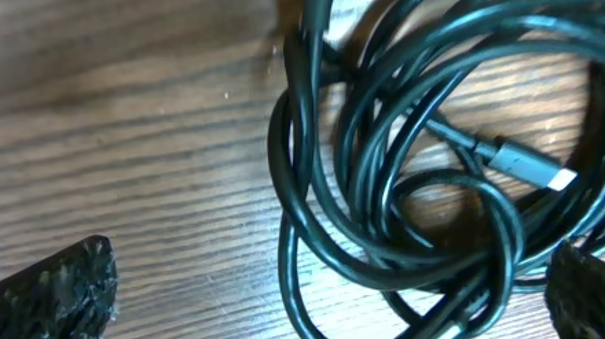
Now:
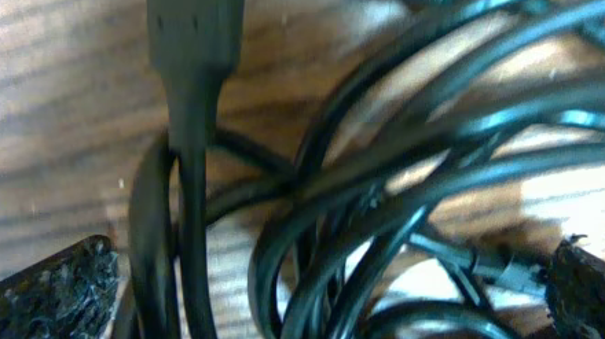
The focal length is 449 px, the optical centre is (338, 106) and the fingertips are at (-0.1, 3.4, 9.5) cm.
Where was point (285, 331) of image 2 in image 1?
[354, 173]
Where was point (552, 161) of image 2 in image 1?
[537, 47]
